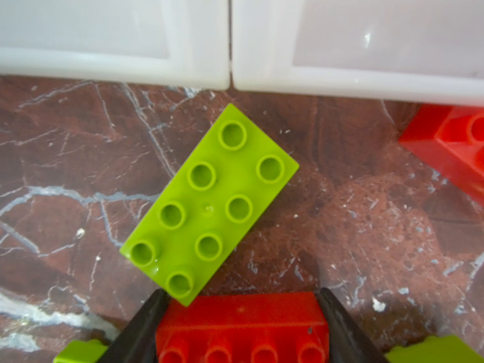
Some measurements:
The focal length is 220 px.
- From the camera's view, does the green lego at (236, 170) sit to the right or to the left of the lime green brick at (442, 355)?
- left
- If the robot picked up the green lego at (236, 170) and carried it over to the lime green brick at (442, 355), would it move up or down in the image?
- down
- Is the 1.6 centimetres opening of the gripper wide enough for the green lego at (236, 170)?
- no
